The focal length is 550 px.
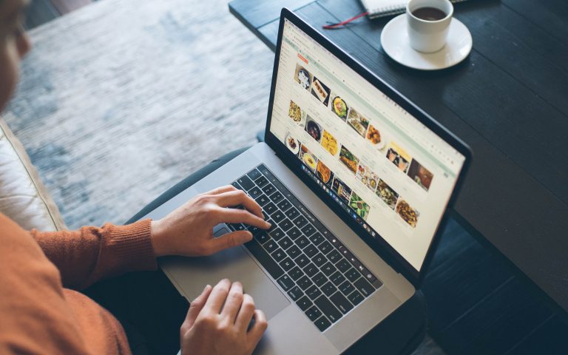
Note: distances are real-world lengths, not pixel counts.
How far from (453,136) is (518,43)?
571 mm

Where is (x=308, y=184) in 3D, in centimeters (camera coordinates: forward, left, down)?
(107, -5, 1)

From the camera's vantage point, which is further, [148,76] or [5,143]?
[148,76]

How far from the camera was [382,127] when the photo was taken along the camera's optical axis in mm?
852

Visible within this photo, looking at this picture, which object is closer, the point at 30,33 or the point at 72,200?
the point at 72,200

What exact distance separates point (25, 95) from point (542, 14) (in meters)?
1.82

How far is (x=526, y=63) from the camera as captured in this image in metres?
1.14

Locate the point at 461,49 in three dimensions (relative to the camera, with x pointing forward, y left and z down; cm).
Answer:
(115, -37, -27)

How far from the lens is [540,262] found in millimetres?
892

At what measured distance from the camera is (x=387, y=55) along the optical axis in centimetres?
117

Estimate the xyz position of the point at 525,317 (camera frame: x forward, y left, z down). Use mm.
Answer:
(1425, -622, 361)

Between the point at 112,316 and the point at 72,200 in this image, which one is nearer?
the point at 112,316

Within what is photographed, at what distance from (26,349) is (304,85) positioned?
0.59 metres

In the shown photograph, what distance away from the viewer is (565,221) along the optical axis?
0.92 m

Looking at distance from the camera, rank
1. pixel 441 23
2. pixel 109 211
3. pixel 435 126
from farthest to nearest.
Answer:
pixel 109 211
pixel 441 23
pixel 435 126

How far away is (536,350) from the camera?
1379mm

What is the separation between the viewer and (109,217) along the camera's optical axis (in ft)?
6.00

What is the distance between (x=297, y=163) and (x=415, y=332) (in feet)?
1.25

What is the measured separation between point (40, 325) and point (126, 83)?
1.55 meters

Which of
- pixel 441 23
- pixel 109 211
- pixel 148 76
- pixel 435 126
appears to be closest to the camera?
pixel 435 126

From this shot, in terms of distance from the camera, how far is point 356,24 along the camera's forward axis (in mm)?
1252

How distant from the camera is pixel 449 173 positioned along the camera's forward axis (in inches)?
30.0

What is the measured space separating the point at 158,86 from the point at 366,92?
1.44 m
